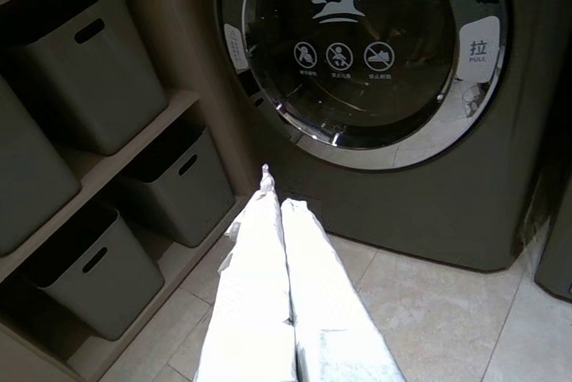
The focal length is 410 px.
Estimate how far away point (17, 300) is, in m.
1.366
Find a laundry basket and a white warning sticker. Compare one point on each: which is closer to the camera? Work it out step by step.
Laundry basket: pixel (91, 267), depth ~ 103.8 cm
White warning sticker: pixel (234, 45), depth ~ 88.2 cm
Comparison: 88.2 < 103.8
Closer to the camera: white warning sticker
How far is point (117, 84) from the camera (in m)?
0.996
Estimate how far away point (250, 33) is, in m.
0.839
